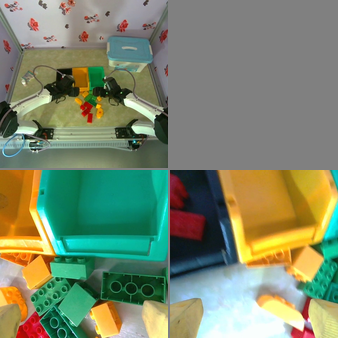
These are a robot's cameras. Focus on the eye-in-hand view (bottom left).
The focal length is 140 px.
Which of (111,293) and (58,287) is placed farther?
(58,287)

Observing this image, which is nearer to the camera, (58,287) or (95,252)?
(95,252)

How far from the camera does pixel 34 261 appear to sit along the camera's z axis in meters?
0.189

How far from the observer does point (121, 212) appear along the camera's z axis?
0.186 metres

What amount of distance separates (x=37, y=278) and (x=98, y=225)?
0.356 ft

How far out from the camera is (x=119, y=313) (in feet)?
0.562

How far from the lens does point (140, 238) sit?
0.132m

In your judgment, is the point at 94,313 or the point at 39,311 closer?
the point at 94,313

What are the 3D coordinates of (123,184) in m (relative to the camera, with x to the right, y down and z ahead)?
(0.053, -0.094, 0.191)

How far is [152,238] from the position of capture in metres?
0.128

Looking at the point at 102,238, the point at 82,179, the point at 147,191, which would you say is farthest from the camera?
the point at 82,179

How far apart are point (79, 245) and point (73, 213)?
6.3cm

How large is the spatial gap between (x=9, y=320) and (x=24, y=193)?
23.9cm

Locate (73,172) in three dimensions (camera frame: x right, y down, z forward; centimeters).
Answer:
(-1.4, -11.4, 19.5)

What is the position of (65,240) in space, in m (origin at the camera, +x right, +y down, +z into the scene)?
(-0.020, -0.015, 0.158)

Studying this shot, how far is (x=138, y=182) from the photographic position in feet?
0.604

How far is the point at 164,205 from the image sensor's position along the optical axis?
0.105 meters

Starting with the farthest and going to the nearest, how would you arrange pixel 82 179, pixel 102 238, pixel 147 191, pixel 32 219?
pixel 32 219
pixel 82 179
pixel 147 191
pixel 102 238

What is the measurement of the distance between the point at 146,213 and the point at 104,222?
0.052 meters

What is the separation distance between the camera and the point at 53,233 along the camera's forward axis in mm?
154

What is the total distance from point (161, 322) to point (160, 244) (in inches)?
2.92

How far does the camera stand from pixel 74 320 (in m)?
0.157

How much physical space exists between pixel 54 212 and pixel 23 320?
17.5 cm
